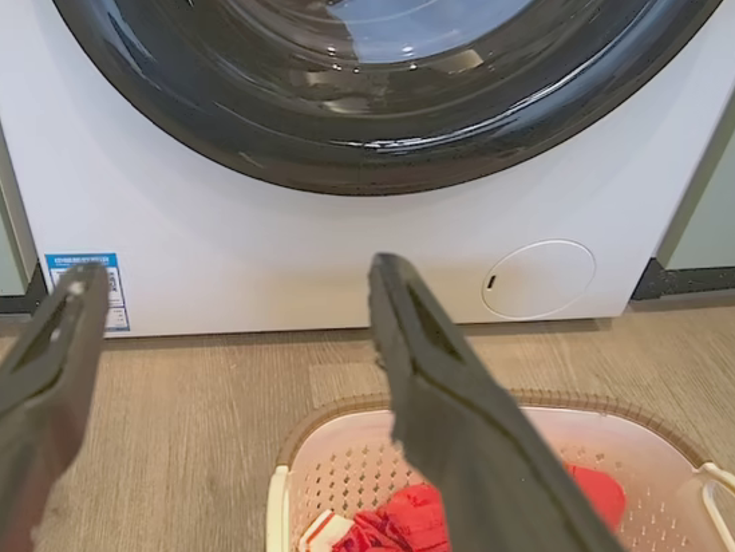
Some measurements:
**Question:** Point to the basket, then give the depth in millimeters. It may not be in the frame, in which case answer 'null'.
**Answer:** (660, 524), 511 mm

